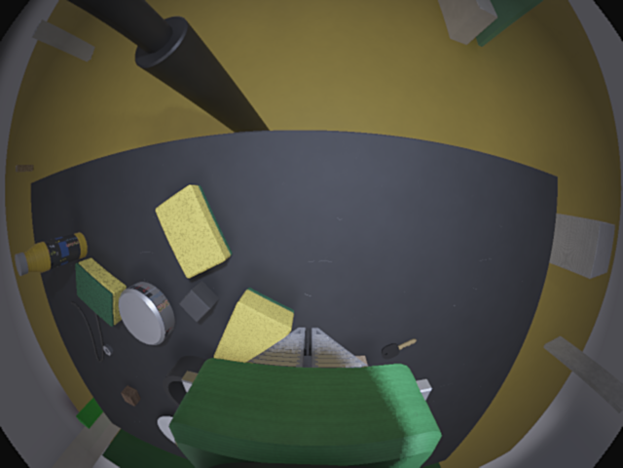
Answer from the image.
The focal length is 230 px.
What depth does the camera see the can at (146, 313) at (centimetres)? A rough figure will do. 22 cm.
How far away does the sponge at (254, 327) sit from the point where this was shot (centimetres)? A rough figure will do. 21 cm.
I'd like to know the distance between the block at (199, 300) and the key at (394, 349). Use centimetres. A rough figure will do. 25 cm.
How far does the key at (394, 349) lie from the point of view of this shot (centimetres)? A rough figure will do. 26 cm.
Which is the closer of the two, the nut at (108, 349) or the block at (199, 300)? The block.
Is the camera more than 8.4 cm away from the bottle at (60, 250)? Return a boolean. True
